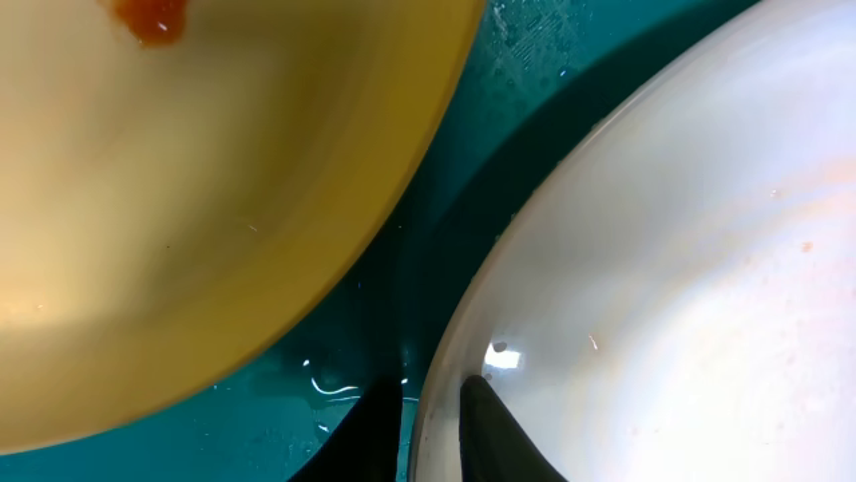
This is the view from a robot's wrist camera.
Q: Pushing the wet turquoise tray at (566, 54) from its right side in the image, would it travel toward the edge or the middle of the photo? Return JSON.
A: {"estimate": "the middle"}
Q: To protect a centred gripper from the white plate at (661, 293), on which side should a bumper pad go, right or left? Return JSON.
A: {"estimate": "right"}
